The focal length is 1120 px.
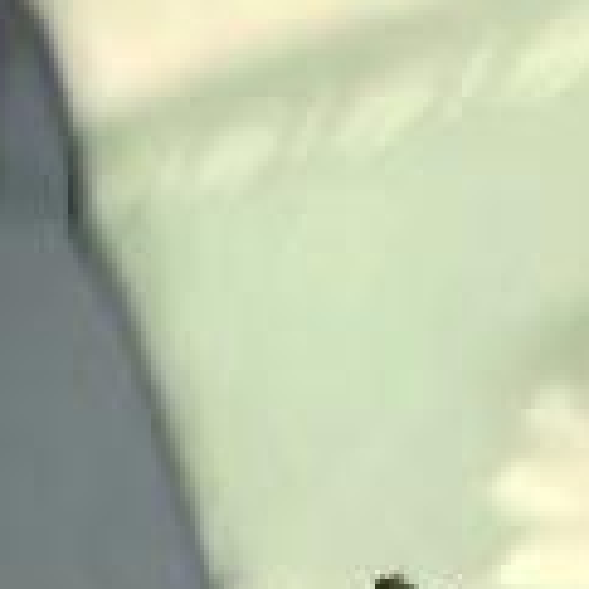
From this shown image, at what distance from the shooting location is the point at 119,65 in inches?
10.87

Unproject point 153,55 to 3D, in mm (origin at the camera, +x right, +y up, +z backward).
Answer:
(-34, 57, -273)

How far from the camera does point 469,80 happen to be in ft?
0.804

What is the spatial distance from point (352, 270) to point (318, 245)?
10 millimetres

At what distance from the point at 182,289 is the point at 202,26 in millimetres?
65

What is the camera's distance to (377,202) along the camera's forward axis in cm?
26.2

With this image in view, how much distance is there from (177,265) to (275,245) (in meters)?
0.028

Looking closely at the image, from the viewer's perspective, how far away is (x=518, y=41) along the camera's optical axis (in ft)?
0.784

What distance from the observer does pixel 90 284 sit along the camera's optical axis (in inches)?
11.67

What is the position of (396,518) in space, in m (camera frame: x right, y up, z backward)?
(0.026, -0.057, -0.285)

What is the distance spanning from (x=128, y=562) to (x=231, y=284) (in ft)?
0.318

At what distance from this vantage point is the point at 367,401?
0.912ft

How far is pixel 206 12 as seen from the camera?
26.5 centimetres

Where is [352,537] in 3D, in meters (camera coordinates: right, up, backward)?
(0.015, -0.064, -0.293)

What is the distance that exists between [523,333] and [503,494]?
41 millimetres

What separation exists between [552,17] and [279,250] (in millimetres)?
80

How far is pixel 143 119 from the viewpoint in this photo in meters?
0.278

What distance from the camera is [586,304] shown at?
0.251 m
